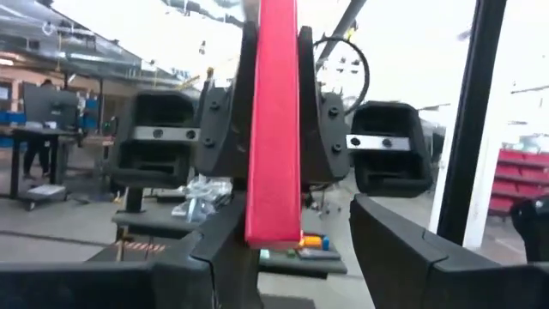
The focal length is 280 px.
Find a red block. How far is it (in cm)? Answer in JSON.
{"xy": [273, 209], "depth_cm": 8.0}
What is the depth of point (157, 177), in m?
0.155
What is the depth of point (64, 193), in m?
3.916
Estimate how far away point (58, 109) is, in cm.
364.5
